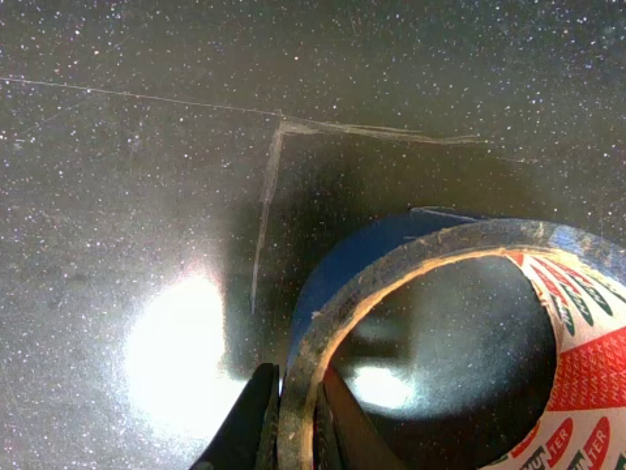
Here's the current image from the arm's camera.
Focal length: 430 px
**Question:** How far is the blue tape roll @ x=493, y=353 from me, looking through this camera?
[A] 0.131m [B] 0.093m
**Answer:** [A]

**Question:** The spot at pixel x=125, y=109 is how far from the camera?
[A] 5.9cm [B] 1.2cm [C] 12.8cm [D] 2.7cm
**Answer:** [C]

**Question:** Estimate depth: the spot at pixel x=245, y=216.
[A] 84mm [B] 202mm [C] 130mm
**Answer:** [C]

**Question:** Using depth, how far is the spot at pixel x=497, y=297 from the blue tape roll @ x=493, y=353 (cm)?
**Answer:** 1.8cm

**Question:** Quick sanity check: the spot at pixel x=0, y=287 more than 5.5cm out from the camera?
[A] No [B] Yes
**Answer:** [B]

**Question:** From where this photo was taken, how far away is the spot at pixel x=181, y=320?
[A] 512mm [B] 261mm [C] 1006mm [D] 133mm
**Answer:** [D]

